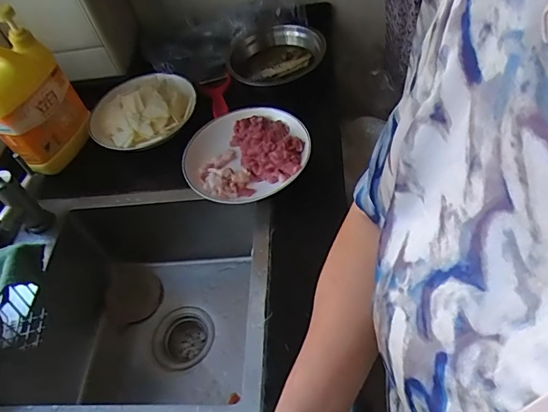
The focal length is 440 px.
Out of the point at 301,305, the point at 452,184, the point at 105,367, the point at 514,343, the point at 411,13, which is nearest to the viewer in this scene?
the point at 514,343

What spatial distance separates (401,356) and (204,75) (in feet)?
2.36

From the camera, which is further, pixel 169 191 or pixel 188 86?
pixel 188 86

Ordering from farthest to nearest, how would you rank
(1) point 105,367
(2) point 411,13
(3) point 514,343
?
(2) point 411,13 → (1) point 105,367 → (3) point 514,343

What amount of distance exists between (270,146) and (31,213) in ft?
1.29

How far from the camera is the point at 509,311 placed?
0.24m

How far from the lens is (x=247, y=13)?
870 millimetres

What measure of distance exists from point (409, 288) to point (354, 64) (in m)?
0.81

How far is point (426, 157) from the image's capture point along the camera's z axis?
273 mm

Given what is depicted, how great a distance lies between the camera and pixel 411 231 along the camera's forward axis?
0.30 meters

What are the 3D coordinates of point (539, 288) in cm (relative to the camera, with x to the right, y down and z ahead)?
(13.4, 4.1, 22.3)

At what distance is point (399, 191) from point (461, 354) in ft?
0.35

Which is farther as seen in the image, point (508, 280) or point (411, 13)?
point (411, 13)

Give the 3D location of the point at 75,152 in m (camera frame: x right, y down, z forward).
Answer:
(-0.349, -0.094, 0.777)

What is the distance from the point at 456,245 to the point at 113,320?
65.9 centimetres

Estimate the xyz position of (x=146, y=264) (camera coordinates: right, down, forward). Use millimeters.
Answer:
(-242, 110, 840)

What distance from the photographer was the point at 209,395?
68.2 centimetres

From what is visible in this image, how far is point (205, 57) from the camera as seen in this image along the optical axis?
0.90m

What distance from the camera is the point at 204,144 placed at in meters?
0.72

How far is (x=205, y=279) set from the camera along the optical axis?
0.82 meters

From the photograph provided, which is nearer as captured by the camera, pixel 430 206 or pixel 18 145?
pixel 430 206

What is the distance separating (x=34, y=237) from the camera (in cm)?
72.1

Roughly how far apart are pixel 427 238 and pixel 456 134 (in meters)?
0.07
